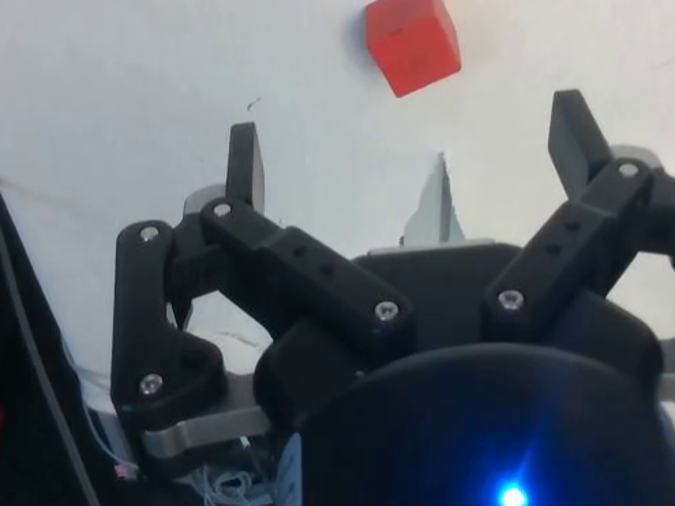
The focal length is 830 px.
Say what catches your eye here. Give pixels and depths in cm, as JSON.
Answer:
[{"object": "red cube", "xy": [412, 34], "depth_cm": 53.6}]

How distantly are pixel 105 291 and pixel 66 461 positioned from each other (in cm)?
45.7

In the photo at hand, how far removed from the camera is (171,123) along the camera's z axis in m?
0.655

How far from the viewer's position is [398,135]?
0.658m

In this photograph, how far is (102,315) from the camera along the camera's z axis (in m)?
0.825

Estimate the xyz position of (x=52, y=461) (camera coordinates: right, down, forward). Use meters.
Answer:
(-0.396, 0.290, 1.148)

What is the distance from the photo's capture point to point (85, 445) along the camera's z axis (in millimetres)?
1133

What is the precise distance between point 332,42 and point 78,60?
0.628ft

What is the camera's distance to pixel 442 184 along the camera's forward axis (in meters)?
0.689

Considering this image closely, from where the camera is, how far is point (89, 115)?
2.140 feet

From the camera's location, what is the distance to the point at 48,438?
117.2cm

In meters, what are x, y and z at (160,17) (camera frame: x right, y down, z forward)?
(-0.127, -0.169, 0.590)

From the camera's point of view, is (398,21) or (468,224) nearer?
(398,21)

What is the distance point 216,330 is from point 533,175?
0.349 m

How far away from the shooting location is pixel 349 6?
58.1 cm

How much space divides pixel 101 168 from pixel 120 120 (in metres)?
0.055

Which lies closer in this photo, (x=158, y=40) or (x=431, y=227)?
(x=158, y=40)

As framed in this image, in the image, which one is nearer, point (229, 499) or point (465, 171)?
point (465, 171)
